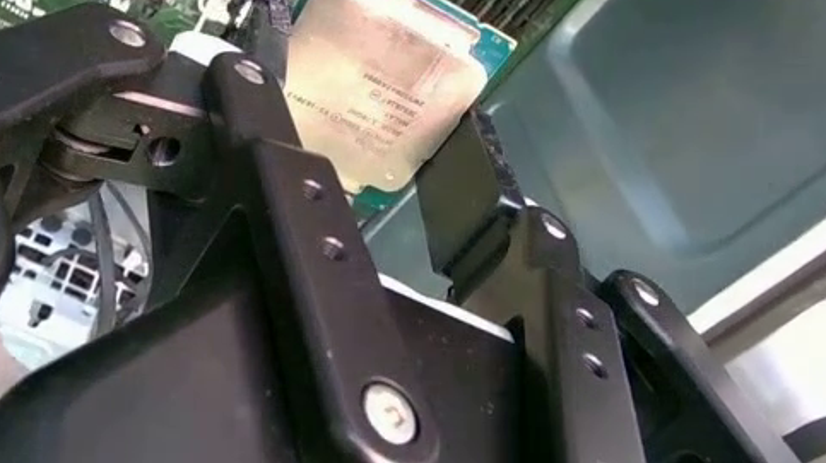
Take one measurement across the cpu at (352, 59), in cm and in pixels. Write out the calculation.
Physical size ~ 4.4 cm
Edge pixels: (296, 18), (450, 132)
Apparent size = sqrt((450 - 296)**2 + (132 - 18)**2) = 192 px
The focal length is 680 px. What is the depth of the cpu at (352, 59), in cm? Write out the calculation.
Depth = focal length * physical size / apparent size = 680 * 4.4 / 192 = 15.6 cm
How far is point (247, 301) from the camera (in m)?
0.08
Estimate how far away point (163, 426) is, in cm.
6.0
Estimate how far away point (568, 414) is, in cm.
7.7
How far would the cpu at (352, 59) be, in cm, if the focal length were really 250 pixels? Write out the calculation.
Depth = focal length * physical size / apparent size = 250 * 4.4 / 192 = 5.7 cm
